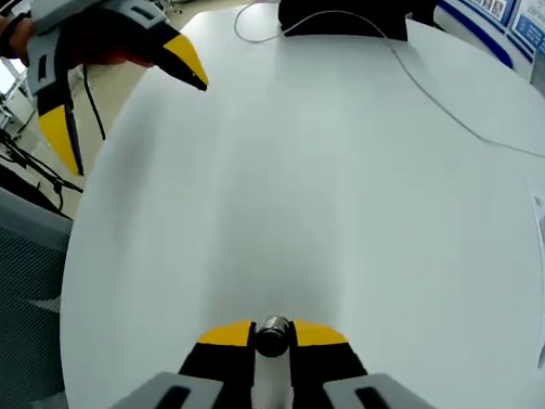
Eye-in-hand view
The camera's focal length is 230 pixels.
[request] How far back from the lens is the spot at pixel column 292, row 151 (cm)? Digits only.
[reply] 19.2
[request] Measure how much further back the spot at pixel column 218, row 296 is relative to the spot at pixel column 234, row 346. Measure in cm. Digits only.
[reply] 7.6
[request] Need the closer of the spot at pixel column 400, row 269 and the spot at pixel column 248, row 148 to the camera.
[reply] spot at pixel column 400, row 269
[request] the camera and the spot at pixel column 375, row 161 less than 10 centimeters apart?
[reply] No.
